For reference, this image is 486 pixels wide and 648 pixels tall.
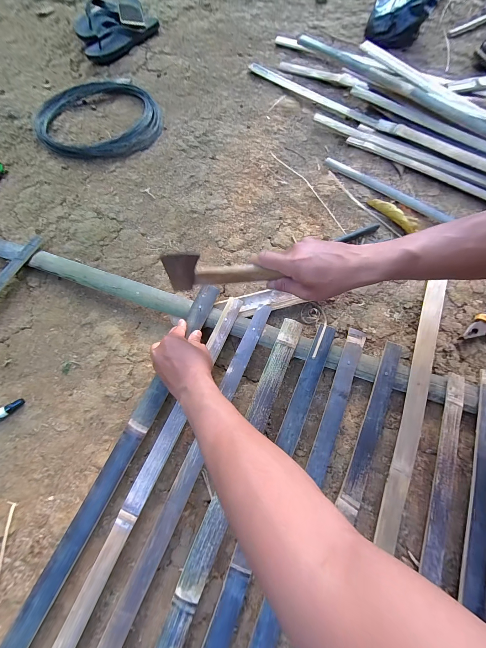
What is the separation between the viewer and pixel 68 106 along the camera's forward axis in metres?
0.779

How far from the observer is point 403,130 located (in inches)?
24.35

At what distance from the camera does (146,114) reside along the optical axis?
743mm

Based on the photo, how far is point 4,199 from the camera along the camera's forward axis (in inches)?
25.03

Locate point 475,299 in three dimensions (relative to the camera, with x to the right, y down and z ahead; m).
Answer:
(0.445, -0.046, 0.500)

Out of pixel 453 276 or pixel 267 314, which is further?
pixel 267 314

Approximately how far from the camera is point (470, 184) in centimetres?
57.3

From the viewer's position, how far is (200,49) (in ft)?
2.821

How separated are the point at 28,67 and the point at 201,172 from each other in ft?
2.963

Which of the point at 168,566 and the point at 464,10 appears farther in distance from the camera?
the point at 464,10

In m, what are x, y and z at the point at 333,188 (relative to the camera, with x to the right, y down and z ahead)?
(0.208, -0.311, 0.598)

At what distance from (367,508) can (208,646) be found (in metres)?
0.258

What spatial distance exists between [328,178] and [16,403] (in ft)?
2.528

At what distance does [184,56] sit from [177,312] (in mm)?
936

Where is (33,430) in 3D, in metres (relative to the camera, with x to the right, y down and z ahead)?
(-0.351, 0.179, 0.437)

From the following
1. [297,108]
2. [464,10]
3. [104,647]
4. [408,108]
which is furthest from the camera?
[464,10]

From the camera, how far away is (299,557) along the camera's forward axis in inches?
6.36

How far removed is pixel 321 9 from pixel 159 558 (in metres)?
1.621

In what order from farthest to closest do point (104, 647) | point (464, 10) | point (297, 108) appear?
point (464, 10), point (297, 108), point (104, 647)

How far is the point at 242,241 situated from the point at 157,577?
0.575m

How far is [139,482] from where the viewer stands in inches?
14.87

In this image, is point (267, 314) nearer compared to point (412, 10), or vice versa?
point (267, 314)

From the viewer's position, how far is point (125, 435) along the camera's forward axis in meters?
0.402
